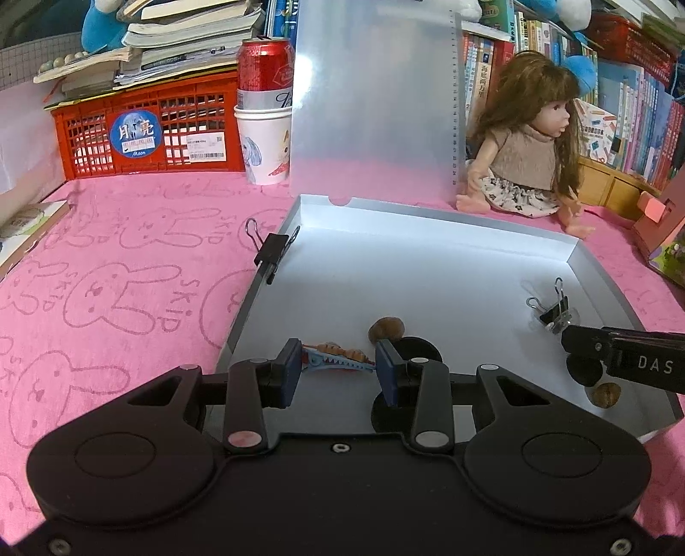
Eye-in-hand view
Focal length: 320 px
From this vantage point, how far off is the blue toothed clip at pixel (332, 363)?
A: 16.7 cm
B: 29.8 cm

A

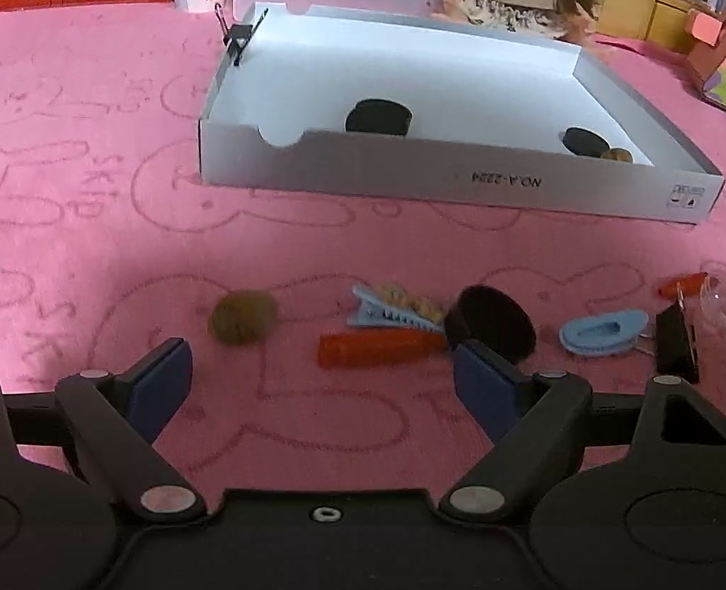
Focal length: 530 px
From this vantage point, how far off is the orange clip at pixel (374, 350)?
A: 18.0 cm
B: 33.6 cm
C: 9.7 cm

A

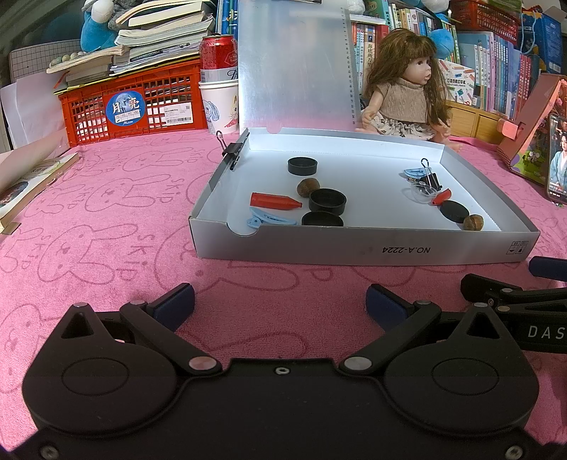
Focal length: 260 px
From this vantage point, how far off is the red cap at pixel (275, 202)?
A: 12.9 cm
B: 23.2 cm

B

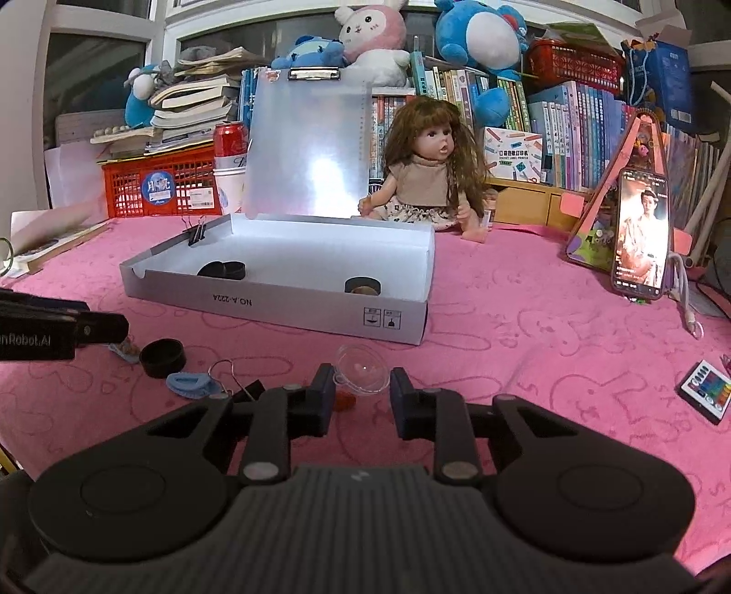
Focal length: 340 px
From this vantage point, how far off is the doll at pixel (429, 182)?
A: 18.1 cm
B: 90.5 cm
C: 52.9 cm
D: 30.9 cm

C

